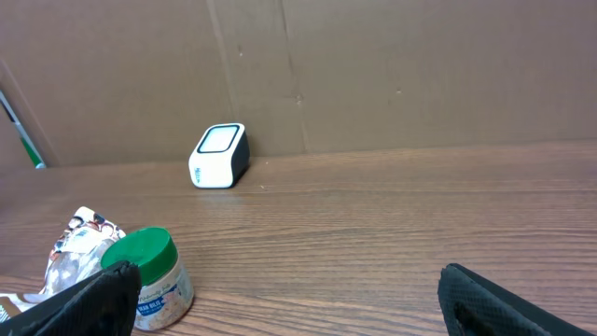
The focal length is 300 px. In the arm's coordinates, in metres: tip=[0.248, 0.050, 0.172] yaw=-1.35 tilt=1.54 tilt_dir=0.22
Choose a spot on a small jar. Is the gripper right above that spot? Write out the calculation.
Small jar: at (145, 247)
Where the gripper would land: below the picture
Offset right in the picture ~ -0.165 m
Offset up in the picture ~ 0.159 m
Picture right, in the arm's axes = (cos(yaw), sin(yaw)) = (cos(-1.35), sin(-1.35)) = (0.219, -0.976)
Picture up, in the arm's axes = (-sin(yaw), cos(yaw)) = (0.976, 0.219)
Move = offset right * picture right + offset up * picture up = -0.165 * (0.219, -0.976) + 0.159 * (0.976, 0.219) = (0.119, 0.196) m
New position = tip + move = (0.248, 0.050) + (0.119, 0.196) = (0.367, 0.246) m
Distance to move = sqrt(0.119**2 + 0.196**2) = 0.229 m
Lined up (within 0.02 m)? 0.229 >= 0.02, so no
